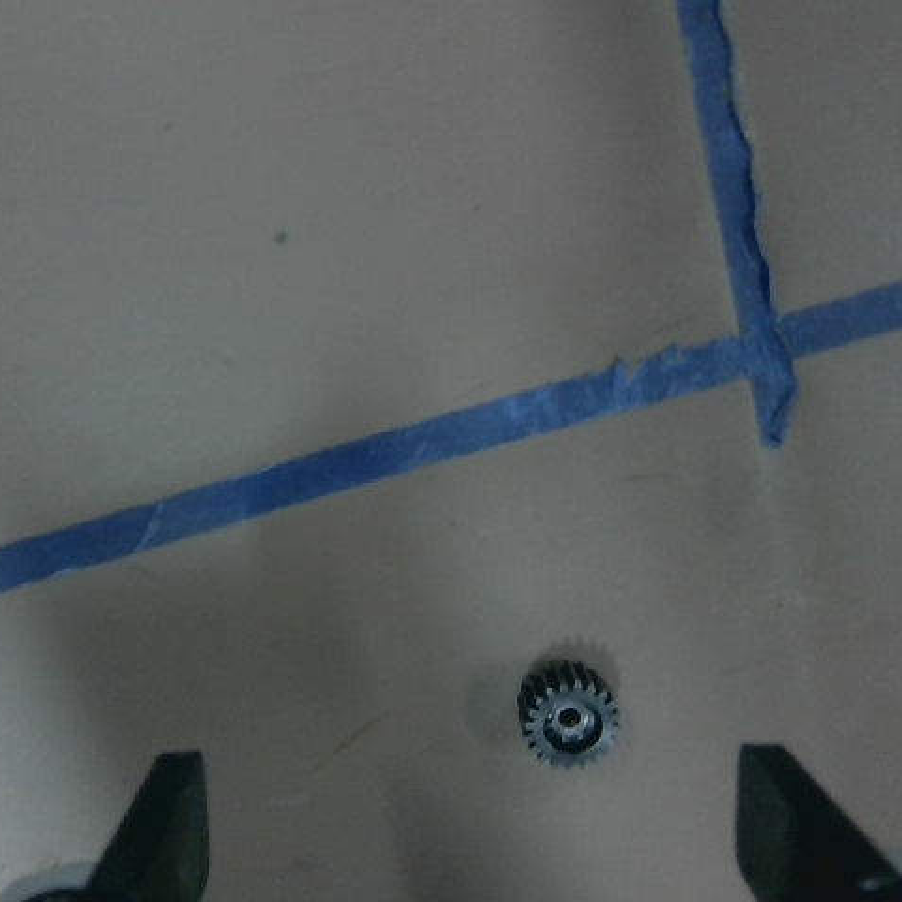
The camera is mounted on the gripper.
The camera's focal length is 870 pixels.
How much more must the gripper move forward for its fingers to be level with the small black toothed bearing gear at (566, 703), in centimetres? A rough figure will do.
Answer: 4
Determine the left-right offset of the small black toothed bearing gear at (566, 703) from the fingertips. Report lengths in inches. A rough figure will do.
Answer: right 1
